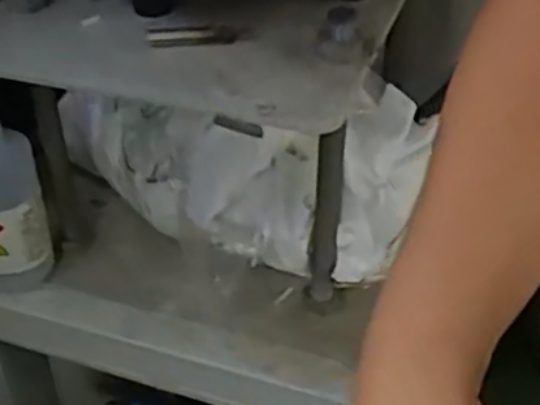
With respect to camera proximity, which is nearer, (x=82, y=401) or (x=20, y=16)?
(x=20, y=16)

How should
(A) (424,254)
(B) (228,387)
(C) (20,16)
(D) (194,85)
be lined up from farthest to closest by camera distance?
(B) (228,387) > (C) (20,16) > (D) (194,85) > (A) (424,254)

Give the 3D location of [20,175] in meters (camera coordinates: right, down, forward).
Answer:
(-0.213, -0.023, 0.681)

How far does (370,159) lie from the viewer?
0.675 m

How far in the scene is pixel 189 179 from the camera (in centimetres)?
68.0

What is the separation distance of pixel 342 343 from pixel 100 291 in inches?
9.00

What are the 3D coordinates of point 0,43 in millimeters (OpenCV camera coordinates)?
(-186, -110, 556)

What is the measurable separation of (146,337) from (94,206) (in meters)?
0.201

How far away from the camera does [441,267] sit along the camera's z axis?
29.1 cm

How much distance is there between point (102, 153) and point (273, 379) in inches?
11.36

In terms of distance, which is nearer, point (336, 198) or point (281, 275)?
point (336, 198)

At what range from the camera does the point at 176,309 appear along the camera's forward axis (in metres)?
0.734

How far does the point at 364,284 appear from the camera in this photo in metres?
0.729

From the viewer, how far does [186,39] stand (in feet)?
1.883

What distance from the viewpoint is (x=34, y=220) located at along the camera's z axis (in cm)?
70.6

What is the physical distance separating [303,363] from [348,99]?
25.3 centimetres

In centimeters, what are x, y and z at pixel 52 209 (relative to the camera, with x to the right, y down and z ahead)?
(-21.8, 0.6, 80.1)

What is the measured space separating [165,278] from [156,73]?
0.891ft

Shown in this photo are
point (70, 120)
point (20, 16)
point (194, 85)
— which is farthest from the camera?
point (70, 120)

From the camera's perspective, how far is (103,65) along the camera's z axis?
0.545 metres

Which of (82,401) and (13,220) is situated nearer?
(13,220)

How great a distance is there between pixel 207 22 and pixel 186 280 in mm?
277

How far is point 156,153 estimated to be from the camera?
0.705 meters
